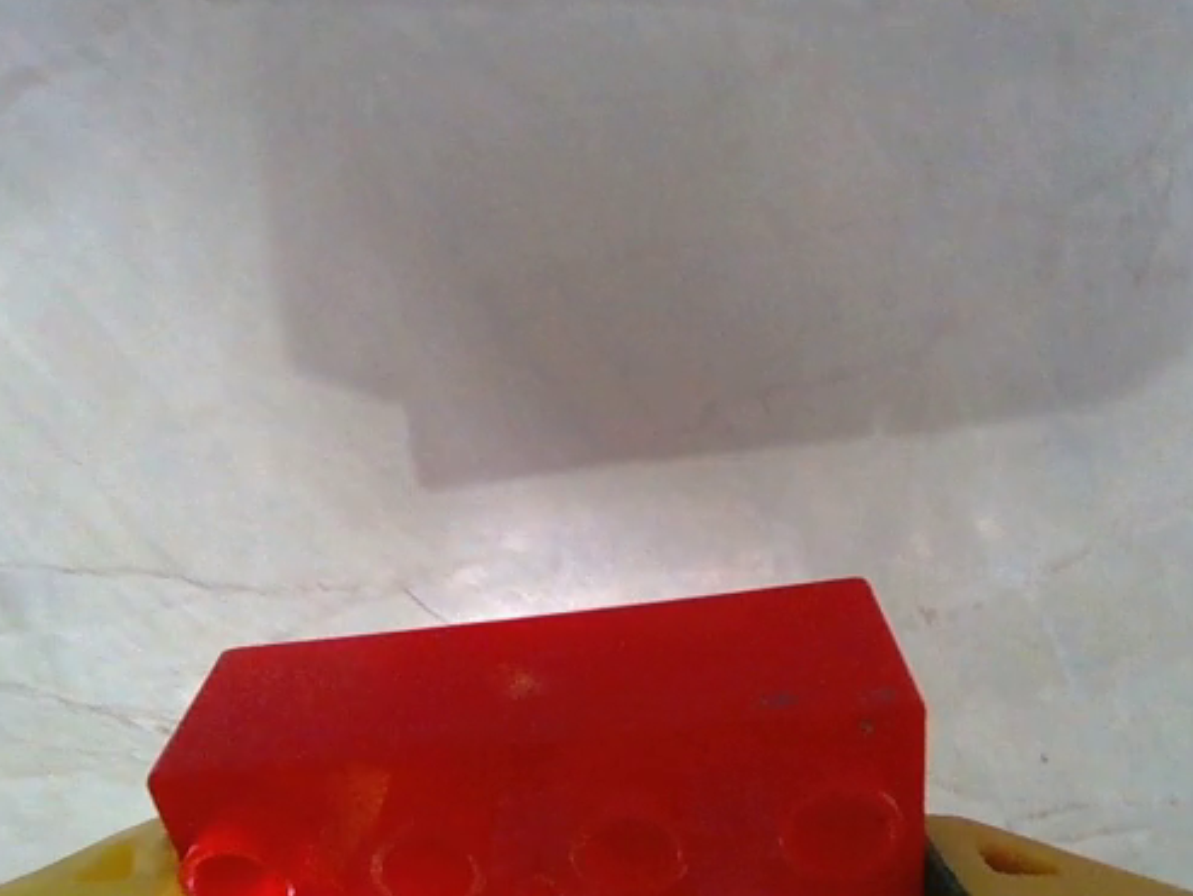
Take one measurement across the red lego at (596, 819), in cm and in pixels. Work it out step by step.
Physical size ≈ 6.0 cm
Endpoints: (182, 861), (921, 787)
Size in pixels = sqrt((921 - 182)^2 + (861 - 787)^2) = 743 px
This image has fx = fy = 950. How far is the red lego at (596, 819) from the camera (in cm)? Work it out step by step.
Distance from the camera = focal length * physical size / size in pixels = 950 * 6.0 / 743 = 7.7 cm
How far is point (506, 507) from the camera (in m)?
0.139
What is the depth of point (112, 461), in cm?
14.1
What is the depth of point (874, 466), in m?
0.134
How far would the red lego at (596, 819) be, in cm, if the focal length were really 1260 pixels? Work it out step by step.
Distance from the camera = focal length * physical size / size in pixels = 1260 * 6.0 / 743 = 10.2 cm
